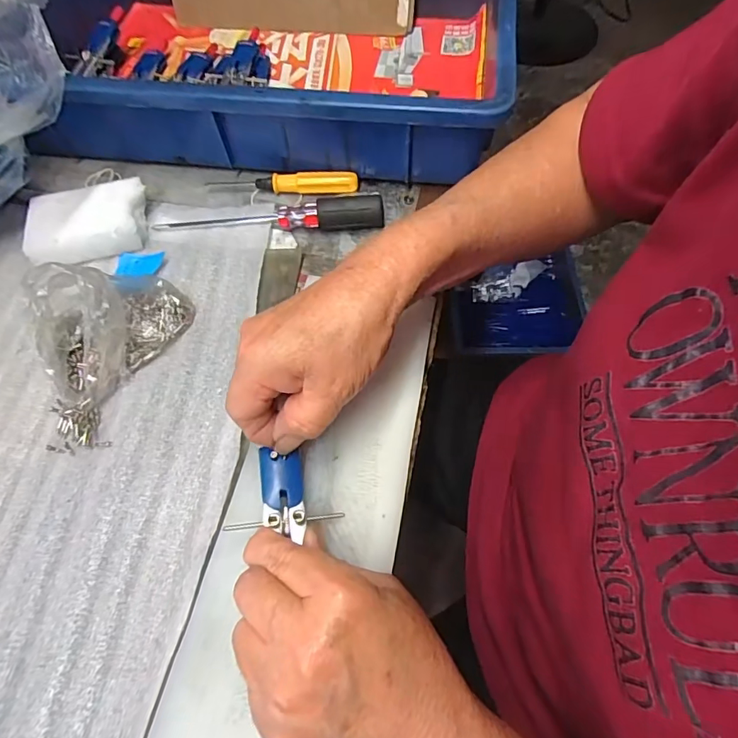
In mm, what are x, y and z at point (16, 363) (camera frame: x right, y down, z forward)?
(-233, -4, 308)

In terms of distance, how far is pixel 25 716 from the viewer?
0.215 m

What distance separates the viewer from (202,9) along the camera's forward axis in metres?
0.506

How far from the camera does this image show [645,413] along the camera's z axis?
0.601 feet

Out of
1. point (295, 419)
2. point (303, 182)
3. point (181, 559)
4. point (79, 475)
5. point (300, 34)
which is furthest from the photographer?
point (300, 34)

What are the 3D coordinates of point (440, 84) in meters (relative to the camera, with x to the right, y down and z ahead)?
(0.071, -0.285, 0.466)

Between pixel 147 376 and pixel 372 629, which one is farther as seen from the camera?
pixel 147 376

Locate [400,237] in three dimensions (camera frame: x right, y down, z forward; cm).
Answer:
(1.6, -6.4, 22.8)

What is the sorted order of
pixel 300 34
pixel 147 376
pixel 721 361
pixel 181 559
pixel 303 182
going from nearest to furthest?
1. pixel 721 361
2. pixel 181 559
3. pixel 147 376
4. pixel 303 182
5. pixel 300 34

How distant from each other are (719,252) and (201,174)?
37.9 cm

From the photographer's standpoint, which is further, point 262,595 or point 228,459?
point 228,459

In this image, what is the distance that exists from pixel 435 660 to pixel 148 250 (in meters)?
0.326

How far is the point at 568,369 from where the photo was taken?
0.247 metres

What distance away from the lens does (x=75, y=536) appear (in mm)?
253

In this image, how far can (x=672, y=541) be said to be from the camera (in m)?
0.165

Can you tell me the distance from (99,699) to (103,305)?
7.89 inches

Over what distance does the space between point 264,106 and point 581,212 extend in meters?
0.224

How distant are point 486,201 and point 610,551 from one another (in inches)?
6.97

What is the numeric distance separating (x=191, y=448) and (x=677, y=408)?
24.5 cm

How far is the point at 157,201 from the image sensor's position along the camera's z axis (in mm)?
384

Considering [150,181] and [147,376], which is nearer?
[147,376]

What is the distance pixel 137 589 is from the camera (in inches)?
9.46

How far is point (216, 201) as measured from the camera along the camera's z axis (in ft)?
1.266
